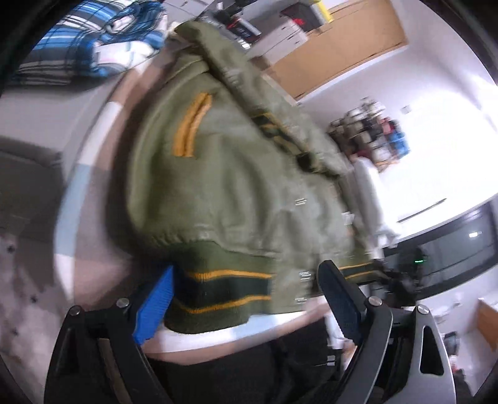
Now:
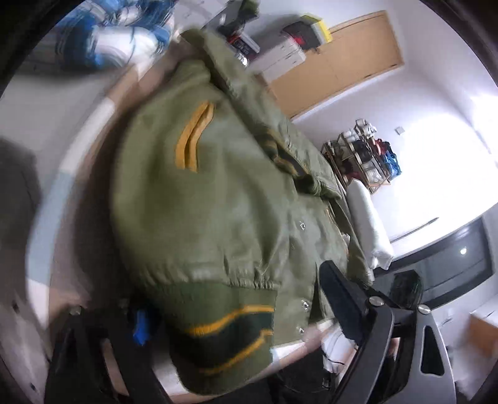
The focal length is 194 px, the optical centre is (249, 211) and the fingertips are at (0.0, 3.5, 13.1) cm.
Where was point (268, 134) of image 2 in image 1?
[266, 116]
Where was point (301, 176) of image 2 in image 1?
[300, 155]
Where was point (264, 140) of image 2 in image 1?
[262, 121]
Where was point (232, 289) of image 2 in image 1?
[228, 253]
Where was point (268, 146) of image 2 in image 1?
[267, 127]
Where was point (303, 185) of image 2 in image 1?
[304, 163]
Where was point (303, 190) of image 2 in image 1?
[303, 168]
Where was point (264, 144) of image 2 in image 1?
[263, 126]
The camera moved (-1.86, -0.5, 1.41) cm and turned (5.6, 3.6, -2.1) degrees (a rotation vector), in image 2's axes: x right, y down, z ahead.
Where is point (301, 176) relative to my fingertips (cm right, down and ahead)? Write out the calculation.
Same point in image 1: (300, 155)
Lens distortion: too large to triangulate
Depth by eye ~ 35.0 cm
Right of the camera ~ 9.6 cm
Down from the camera ~ -6.5 cm
Offset = (right, down, depth) - fingertips = (9.6, -6.5, 35.0) - (0.0, 3.5, 13.1) = (9.6, -10.0, 21.9) cm
If I closed now, would that point be between the fingertips? no
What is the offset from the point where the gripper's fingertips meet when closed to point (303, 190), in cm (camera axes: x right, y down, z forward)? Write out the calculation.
Same point in image 1: (303, 168)
Lens distortion: too large to triangulate
Depth by eye ~ 36.7 cm
Right of the camera ~ 10.5 cm
Down from the camera ~ -4.2 cm
Offset = (right, down, depth) - fingertips = (10.5, -4.2, 36.7) - (0.0, 3.5, 13.1) = (10.5, -7.7, 23.6) cm
If I closed now, would that point be between the fingertips? no
